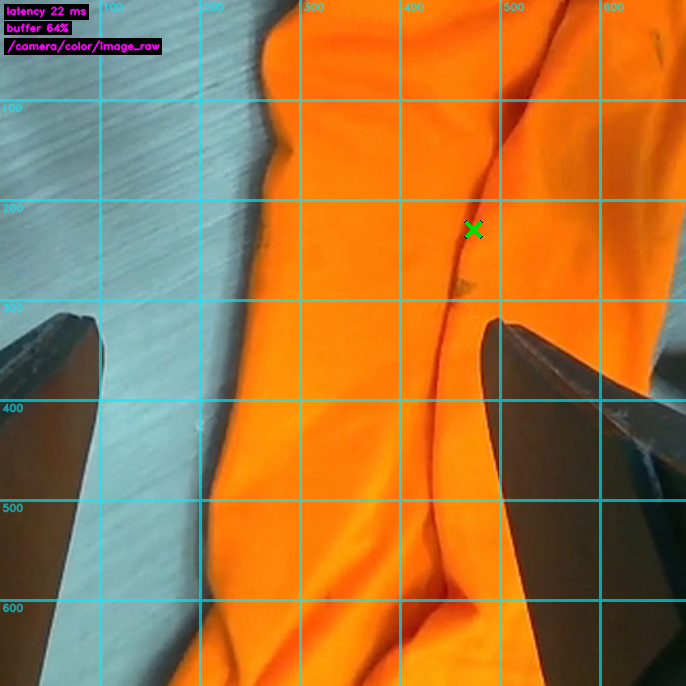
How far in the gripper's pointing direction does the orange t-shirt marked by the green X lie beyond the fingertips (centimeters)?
11.1 cm
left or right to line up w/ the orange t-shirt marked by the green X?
right
